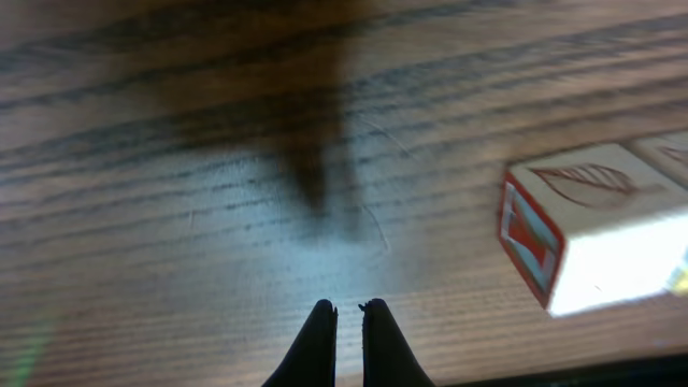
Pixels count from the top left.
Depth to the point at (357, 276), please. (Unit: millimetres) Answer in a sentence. The camera sees the point at (357, 276) at a depth of 119 mm.
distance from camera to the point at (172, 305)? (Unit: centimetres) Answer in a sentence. Relative to the camera, the point at (172, 305) sits at a depth of 11.6 cm.
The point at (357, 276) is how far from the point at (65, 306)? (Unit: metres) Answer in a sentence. The distance of the point at (65, 306) from the point at (357, 276) is about 0.094 m.
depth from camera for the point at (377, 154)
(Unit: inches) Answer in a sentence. The estimated depth of the point at (377, 154) from the camera is 3.5 in.
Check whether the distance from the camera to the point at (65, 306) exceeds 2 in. yes
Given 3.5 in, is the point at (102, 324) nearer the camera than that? no
